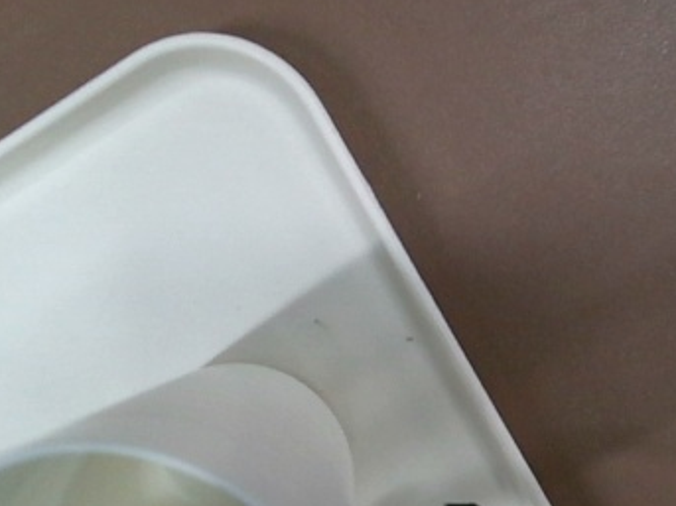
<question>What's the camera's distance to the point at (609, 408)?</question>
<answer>188 mm from the camera.</answer>
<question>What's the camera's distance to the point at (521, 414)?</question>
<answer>193 mm from the camera.</answer>
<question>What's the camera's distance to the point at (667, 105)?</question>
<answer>177 mm from the camera.</answer>
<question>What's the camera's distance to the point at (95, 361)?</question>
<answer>214 mm from the camera.</answer>
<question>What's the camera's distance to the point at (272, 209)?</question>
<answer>198 mm from the camera.</answer>
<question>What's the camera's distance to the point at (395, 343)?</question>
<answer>195 mm from the camera.</answer>
